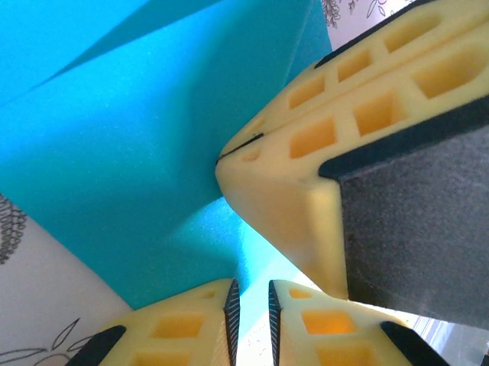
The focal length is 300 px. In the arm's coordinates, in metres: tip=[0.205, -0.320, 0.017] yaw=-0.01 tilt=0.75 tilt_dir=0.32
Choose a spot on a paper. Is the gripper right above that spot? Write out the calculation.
Paper: pixel (115, 152)
Going straight down, the gripper lands at: (243, 286)
Offset right in the picture: about -0.035 m
Offset up in the picture: about 0.048 m
Picture right, in the arm's axes = (cos(yaw), sin(yaw)) = (cos(-0.01), sin(-0.01)) = (1.000, -0.010)
Picture up, in the arm's axes = (-sin(yaw), cos(yaw)) = (0.010, 1.000)
Move = offset right * picture right + offset up * picture up = -0.035 * (1.000, -0.010) + 0.048 * (0.010, 1.000) = (-0.035, 0.048) m
New position = tip + move = (0.205, -0.320) + (-0.035, 0.048) = (0.170, -0.272) m
Distance to move = sqrt((-0.035)^2 + 0.048^2) = 0.059 m
Lined up (within 0.02 m)? 0.059 >= 0.02, so no
